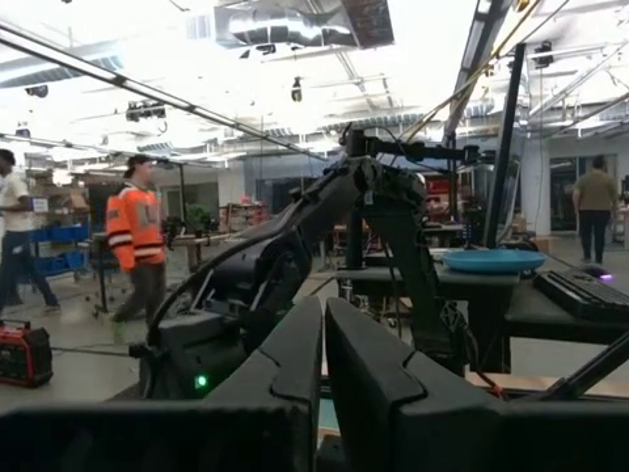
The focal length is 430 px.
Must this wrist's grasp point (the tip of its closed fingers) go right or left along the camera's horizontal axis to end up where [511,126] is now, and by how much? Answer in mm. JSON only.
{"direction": "right", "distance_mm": 426}

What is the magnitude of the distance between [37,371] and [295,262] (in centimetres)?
315.9

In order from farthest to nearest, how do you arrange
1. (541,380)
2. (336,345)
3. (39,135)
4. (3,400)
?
1. (39,135)
2. (3,400)
3. (541,380)
4. (336,345)

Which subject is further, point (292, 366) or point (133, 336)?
point (133, 336)

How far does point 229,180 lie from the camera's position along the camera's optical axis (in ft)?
18.424

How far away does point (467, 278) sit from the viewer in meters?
1.022

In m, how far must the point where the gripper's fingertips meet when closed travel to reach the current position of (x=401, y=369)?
0.043

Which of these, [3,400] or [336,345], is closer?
[336,345]

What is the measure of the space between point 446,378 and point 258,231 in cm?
33.2

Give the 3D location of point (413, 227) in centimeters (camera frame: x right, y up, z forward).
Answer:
(12.3, 1.0, 54.3)

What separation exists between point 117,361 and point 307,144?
11.599ft

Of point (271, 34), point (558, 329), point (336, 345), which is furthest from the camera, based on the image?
point (271, 34)

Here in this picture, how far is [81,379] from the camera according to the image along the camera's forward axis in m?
2.834

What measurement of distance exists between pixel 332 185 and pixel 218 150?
5368 mm

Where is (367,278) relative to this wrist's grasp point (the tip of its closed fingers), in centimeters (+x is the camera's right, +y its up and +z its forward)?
(13.6, -9.4, 103.1)

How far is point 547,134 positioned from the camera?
4989 millimetres

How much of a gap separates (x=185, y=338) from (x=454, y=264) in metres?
0.886

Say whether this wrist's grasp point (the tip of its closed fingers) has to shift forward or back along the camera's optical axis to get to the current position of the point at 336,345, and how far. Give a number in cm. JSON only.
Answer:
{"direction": "back", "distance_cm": 2.1}

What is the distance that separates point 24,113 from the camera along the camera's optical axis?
16.764 feet

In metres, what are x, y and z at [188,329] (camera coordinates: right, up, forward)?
(-0.093, -0.069, 0.305)

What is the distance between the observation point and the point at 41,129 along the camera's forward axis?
5.228 meters

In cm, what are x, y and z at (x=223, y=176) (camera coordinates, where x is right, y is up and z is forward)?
(-122.5, 79.5, 561.1)

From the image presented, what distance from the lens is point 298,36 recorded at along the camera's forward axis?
364.2 centimetres

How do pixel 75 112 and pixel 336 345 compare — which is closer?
pixel 336 345

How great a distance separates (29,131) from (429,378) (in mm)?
6430

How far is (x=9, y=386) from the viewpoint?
274.8 cm

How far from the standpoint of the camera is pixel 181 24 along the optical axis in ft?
11.587
